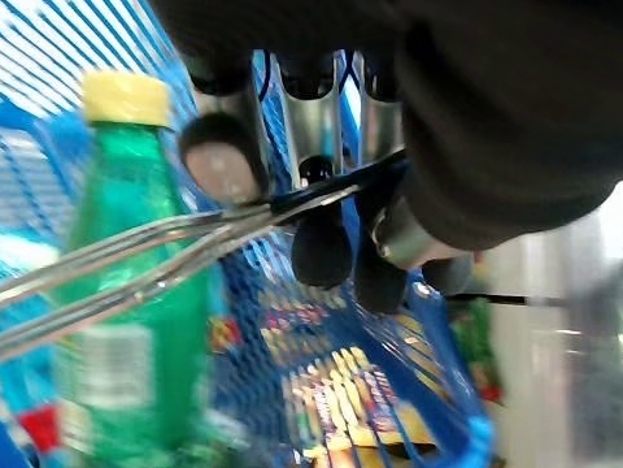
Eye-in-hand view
> How far away from the viewer does the spot at (393,38) sit?
Roughly 7.0 cm.
> What depth does the camera see the spot at (92,108) at?
Roughly 15.0 cm.
> which one is more distant the spot at (94,414) or the spot at (184,126)
The spot at (94,414).
> From this vantage point, how far off is the spot at (305,258)?
Roughly 12.3 cm.
> Which one is more in the foreground, the spot at (543,103) or the spot at (100,94)?
The spot at (543,103).
> What's the 3D distance the spot at (305,258) to the spot at (94,414)?
Roughly 10.4 cm.
